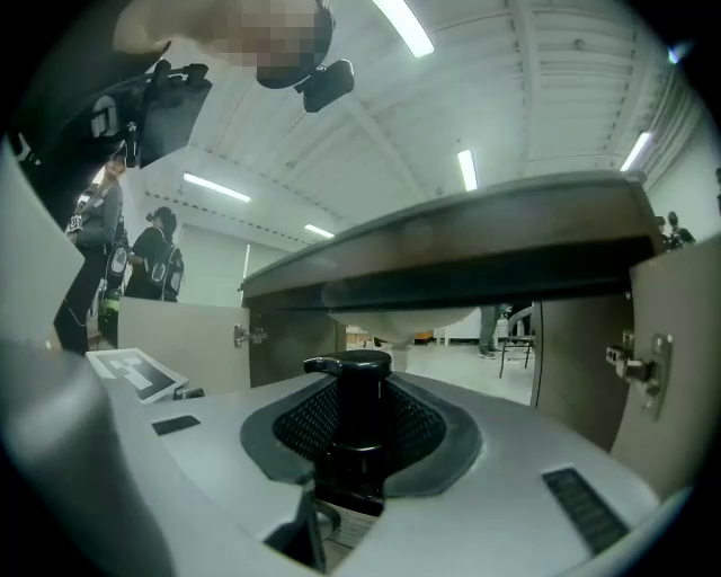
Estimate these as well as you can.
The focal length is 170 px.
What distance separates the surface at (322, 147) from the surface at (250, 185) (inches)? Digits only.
55.9

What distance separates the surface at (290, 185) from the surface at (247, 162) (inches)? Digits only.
32.4

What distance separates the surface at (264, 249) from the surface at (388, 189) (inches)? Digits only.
138.9

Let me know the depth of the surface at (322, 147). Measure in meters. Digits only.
1.928

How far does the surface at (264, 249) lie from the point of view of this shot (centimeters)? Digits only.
425.5

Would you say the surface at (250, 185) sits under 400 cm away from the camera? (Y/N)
Y.

